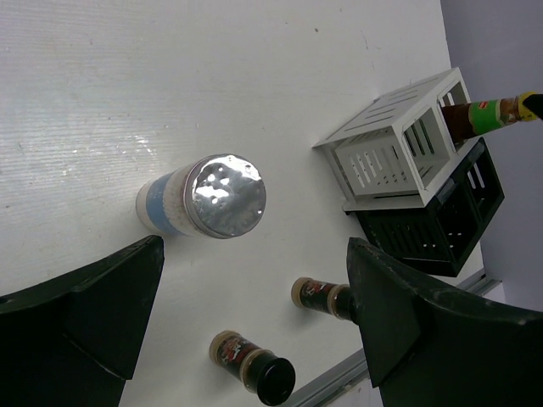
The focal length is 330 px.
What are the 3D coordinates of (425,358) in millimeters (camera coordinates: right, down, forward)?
(37, 35, 75)

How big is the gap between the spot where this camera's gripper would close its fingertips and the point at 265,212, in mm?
271

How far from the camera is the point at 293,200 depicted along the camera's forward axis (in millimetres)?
445

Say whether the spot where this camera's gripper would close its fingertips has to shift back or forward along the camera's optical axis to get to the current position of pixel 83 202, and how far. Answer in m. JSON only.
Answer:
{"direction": "forward", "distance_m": 0.159}

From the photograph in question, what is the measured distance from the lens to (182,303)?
35.5cm

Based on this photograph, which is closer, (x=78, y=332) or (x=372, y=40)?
(x=78, y=332)

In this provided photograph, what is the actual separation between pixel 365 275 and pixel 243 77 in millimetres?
350

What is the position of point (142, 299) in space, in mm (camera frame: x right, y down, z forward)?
(-47, 35, 126)

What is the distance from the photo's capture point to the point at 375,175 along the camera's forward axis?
42.8 centimetres

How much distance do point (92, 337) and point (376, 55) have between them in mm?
601

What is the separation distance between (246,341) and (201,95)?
0.906 feet

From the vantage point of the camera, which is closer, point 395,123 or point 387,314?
point 387,314

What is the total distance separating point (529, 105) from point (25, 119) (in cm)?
50.9

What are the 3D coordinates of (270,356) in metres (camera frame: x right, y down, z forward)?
(0.005, 0.137, 0.303)

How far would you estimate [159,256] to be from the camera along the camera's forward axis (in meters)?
0.148

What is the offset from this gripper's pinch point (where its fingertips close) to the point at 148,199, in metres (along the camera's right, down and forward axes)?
(-0.098, -0.023, 0.144)

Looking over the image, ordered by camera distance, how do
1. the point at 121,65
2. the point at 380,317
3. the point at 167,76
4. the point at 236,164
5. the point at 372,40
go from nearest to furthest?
the point at 380,317 < the point at 236,164 < the point at 121,65 < the point at 167,76 < the point at 372,40

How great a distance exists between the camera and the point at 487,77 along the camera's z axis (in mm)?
708

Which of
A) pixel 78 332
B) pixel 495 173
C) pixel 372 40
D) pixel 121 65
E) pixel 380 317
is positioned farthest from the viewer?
pixel 372 40

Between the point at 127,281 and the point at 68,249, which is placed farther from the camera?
the point at 68,249

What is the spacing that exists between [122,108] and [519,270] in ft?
2.797

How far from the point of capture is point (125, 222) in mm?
327

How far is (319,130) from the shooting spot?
0.478 m

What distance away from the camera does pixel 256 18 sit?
1.403 feet

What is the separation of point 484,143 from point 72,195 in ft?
1.747

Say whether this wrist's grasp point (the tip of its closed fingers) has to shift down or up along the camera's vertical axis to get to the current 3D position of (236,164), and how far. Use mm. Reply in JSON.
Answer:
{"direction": "up", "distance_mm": 46}

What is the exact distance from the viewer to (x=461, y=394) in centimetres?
6.6
